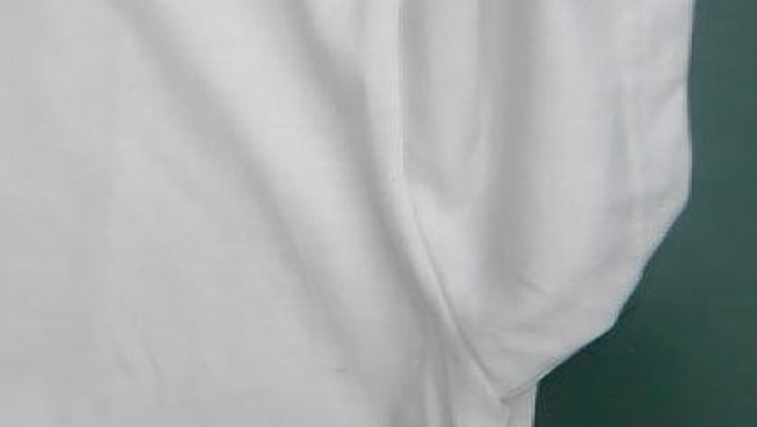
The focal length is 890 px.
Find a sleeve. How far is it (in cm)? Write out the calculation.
Pixel: (546, 29)
Edge pixels: (405, 158), (689, 158)
Size in the image = 689 - 405 = 284 px
Physical size: about 7.6 cm
Depth = focal length * physical size / size in the image = 890 * 7.6 / 284 = 23.8 cm
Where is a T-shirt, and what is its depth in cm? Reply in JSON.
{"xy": [264, 201], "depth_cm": 24.8}
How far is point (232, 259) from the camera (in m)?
0.250
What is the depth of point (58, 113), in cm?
25.3
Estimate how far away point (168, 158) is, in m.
0.250
